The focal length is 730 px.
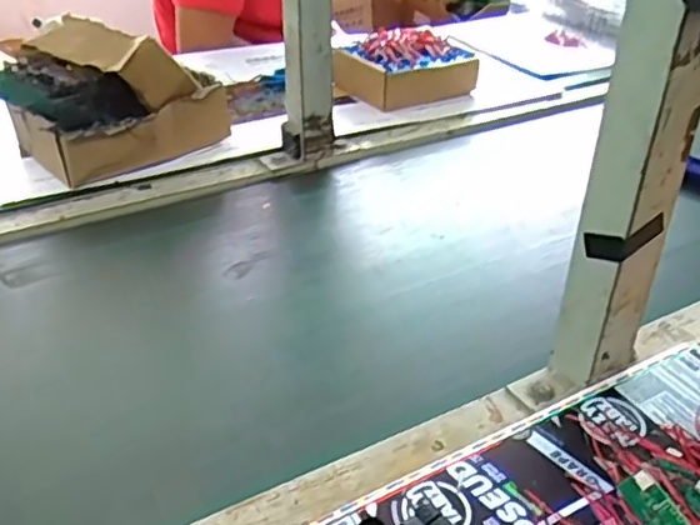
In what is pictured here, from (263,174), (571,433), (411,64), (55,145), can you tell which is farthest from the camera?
(411,64)

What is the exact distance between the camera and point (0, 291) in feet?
2.125

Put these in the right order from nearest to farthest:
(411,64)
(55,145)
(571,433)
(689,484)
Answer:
(689,484) → (571,433) → (55,145) → (411,64)

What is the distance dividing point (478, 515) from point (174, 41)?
41.05 inches

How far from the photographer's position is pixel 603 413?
49.6cm

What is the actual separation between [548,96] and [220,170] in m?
0.517

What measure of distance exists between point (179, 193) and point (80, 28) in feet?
0.767

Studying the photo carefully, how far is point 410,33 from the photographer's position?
105.9 cm

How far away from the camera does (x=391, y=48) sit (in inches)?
39.93

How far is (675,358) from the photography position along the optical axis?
54.4 centimetres

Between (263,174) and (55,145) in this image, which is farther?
(263,174)

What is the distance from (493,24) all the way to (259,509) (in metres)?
1.201

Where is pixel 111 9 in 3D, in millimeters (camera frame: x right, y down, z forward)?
(-681, -724, 2081)

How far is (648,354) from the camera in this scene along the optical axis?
1.864 ft

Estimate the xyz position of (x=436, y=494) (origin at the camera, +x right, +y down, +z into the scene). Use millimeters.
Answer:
(53, 140, 441)

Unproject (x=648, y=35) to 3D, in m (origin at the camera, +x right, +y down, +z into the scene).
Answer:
(0.161, -0.123, 0.394)

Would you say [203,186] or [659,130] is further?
[203,186]

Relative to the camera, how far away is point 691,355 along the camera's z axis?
546mm

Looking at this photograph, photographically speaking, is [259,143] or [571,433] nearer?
[571,433]

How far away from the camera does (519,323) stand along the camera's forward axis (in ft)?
2.106

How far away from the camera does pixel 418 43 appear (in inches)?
41.14

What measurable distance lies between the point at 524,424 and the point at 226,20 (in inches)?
36.81

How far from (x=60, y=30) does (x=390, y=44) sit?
0.433 metres
